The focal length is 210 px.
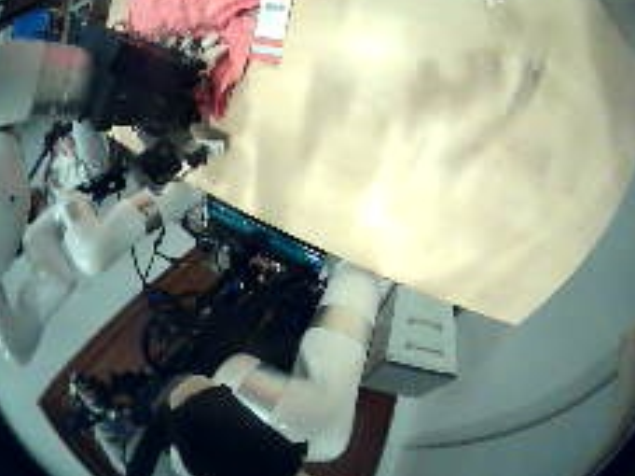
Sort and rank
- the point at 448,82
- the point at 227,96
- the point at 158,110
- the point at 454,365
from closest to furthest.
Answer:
the point at 448,82
the point at 158,110
the point at 227,96
the point at 454,365

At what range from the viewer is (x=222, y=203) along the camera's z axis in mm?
476

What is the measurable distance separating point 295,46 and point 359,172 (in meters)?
0.181

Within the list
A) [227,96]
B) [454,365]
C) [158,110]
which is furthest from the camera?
[454,365]

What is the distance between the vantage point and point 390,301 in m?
1.297

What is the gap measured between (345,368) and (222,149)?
1.169ft

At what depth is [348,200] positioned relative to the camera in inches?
11.39

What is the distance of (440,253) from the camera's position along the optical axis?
28.3 centimetres

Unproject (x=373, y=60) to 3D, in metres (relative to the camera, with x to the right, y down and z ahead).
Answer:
(0.061, -0.189, 0.172)

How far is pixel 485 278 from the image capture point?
27.9cm

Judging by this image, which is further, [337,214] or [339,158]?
[337,214]

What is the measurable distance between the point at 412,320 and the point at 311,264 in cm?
88.5

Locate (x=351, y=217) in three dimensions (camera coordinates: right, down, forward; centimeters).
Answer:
(4.9, -3.0, 30.4)

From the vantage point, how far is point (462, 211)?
235 mm

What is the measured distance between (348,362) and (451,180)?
0.254m

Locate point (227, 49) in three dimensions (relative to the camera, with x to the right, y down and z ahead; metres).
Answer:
(-0.130, -0.258, 0.206)

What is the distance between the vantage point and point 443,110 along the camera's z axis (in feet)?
0.583

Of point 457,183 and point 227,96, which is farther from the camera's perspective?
point 227,96

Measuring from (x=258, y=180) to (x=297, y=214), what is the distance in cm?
8.5

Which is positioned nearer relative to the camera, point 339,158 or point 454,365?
point 339,158

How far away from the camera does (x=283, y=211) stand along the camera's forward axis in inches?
13.65

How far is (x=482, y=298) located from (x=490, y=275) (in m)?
0.054

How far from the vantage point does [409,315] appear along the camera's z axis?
1.102m
